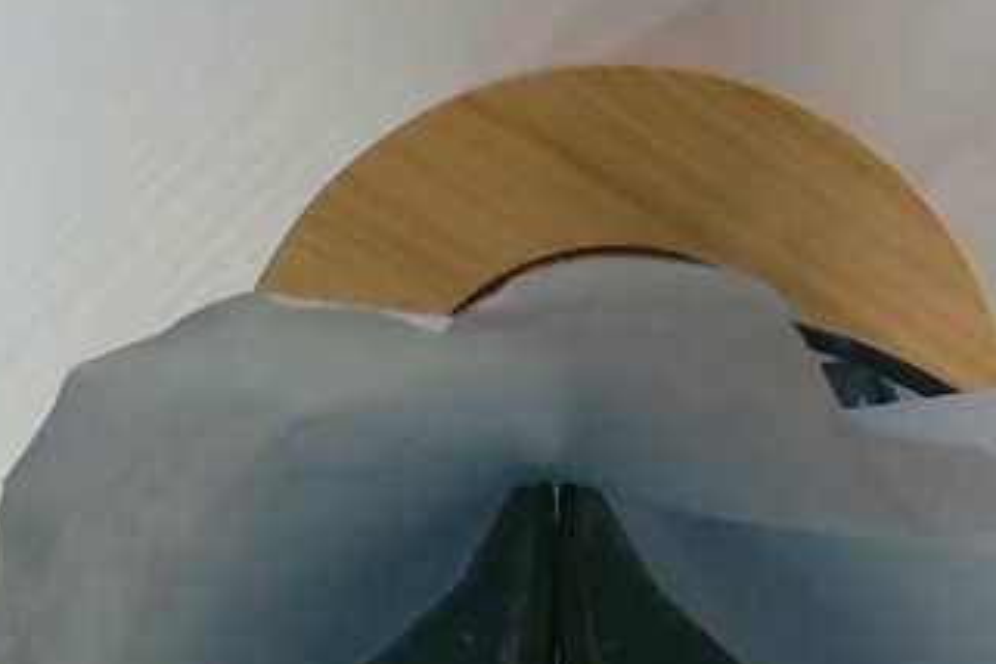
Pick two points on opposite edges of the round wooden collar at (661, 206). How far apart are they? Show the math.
Actual size: about 8.8 cm
Endpoints: (350, 164), (956, 246)
Size in the image = sqrt((956 - 350)^2 + (246 - 164)^2) = 612 px
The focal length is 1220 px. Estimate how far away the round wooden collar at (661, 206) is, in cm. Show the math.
Distance = focal length * actual size / size in the image = 1220 * 8.8 / 612 = 17.5 cm
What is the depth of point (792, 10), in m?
0.300
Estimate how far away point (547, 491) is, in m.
0.136
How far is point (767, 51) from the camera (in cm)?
30.2
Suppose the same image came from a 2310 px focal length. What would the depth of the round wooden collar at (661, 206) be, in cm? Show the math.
Distance = focal length * actual size / size in the image = 2310 * 8.8 / 612 = 33.2 cm
